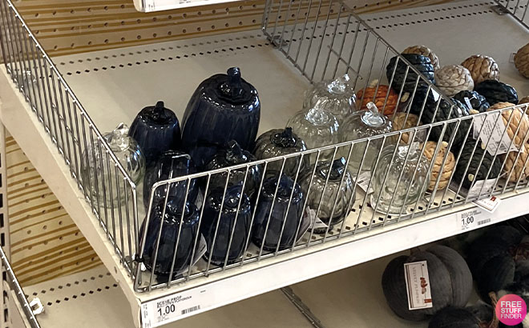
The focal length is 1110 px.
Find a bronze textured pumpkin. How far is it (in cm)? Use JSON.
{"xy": [439, 165], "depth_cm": 182.3}
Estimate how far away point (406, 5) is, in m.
2.443
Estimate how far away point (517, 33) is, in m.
2.394
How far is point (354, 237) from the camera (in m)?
1.746
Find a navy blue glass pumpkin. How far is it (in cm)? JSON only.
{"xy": [220, 116], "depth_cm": 169.1}
